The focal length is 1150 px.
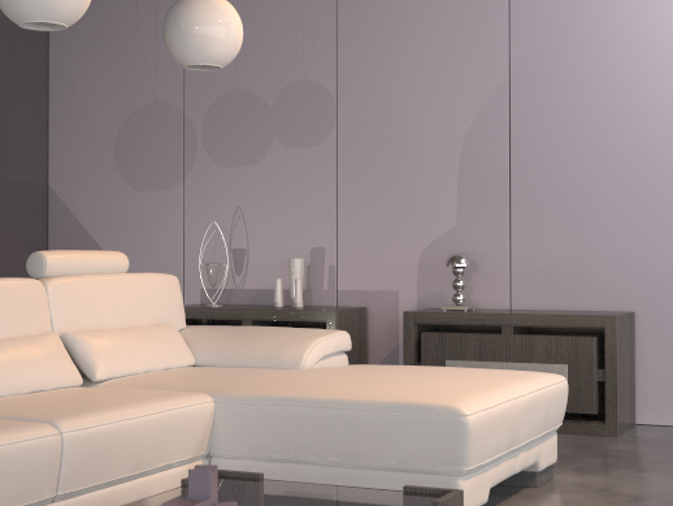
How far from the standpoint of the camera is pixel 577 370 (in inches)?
207

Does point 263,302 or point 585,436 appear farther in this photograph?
point 263,302

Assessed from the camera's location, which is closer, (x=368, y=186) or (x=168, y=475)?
(x=168, y=475)

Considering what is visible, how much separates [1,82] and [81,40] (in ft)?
1.79

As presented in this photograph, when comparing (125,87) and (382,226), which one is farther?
(125,87)

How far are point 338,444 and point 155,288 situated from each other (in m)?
1.37

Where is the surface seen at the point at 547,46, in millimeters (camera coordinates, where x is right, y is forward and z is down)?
(1070, 5753, -1048)

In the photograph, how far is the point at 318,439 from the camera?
3614mm

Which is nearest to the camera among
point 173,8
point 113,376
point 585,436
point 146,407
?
point 146,407

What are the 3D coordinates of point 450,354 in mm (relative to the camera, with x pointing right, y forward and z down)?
(551, 5549, 490)

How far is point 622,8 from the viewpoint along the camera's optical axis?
5573 mm

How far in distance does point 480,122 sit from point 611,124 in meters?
0.69

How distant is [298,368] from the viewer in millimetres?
4355

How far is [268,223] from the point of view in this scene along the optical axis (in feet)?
21.4

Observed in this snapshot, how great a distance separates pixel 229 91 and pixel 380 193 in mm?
1126

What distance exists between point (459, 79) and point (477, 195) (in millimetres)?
616

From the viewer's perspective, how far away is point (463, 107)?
5966 millimetres

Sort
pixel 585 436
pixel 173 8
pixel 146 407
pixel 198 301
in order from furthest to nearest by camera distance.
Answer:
1. pixel 198 301
2. pixel 585 436
3. pixel 173 8
4. pixel 146 407

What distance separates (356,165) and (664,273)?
1.77 meters

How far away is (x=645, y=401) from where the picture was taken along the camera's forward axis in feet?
18.1

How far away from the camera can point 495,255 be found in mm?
5884

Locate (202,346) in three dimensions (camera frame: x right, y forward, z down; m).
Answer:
(-0.52, 4.59, 0.37)

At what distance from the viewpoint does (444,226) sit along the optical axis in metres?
6.01
